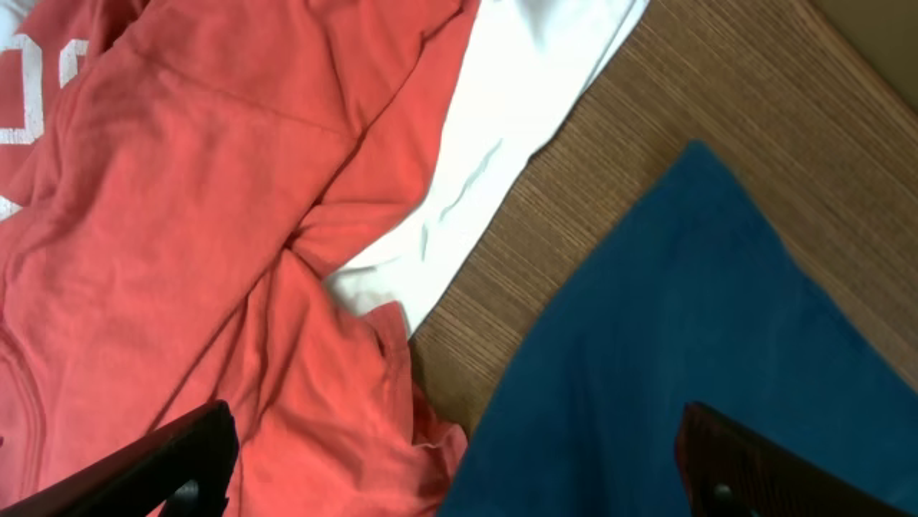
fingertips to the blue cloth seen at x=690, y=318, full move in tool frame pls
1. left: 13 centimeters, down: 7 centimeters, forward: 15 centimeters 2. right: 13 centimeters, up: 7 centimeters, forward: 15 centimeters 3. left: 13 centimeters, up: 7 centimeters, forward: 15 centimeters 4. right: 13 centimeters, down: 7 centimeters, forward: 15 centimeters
4

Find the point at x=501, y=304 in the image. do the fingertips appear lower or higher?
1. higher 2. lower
2

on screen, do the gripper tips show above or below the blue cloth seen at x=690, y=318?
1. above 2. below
2

